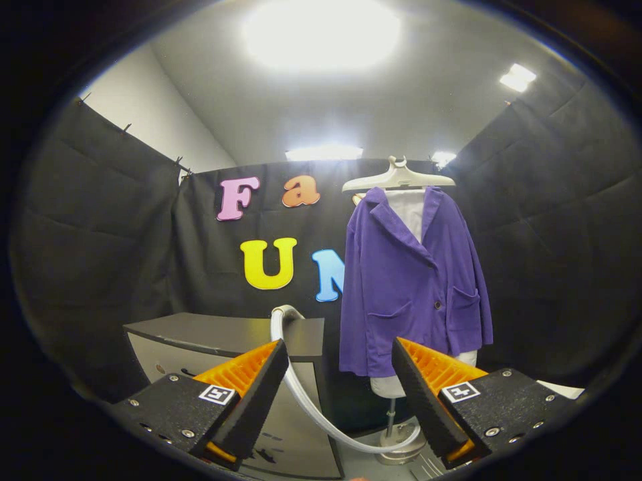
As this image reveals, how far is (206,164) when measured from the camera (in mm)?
2110

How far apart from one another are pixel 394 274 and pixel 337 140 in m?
2.917

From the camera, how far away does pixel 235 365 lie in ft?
0.336

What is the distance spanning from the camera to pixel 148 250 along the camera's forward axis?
3.132ft

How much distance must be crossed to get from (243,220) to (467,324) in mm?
1237

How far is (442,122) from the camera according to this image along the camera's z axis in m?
2.234

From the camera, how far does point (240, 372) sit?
0.318 ft

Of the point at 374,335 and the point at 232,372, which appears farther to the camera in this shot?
the point at 374,335

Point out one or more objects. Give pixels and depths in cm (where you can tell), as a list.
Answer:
- white steamer hose (318, 419)
- purple jacket (412, 280): 55.3 cm
- pale hanger (398, 179)
- grey cabinet (224, 335): 44.7 cm

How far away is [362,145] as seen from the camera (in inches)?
118.50

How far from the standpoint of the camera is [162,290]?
0.979 metres

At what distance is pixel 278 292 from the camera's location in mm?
1119

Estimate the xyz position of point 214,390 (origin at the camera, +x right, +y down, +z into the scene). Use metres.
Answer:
(-0.050, 0.075, 0.066)

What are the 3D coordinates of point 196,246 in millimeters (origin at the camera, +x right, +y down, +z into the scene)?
(-729, 35, 1141)

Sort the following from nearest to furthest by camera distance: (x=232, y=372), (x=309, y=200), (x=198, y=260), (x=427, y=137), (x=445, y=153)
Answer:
1. (x=232, y=372)
2. (x=198, y=260)
3. (x=309, y=200)
4. (x=427, y=137)
5. (x=445, y=153)

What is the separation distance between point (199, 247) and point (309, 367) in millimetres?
1094

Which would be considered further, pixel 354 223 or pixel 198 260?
pixel 198 260

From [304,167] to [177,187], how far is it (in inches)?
36.17
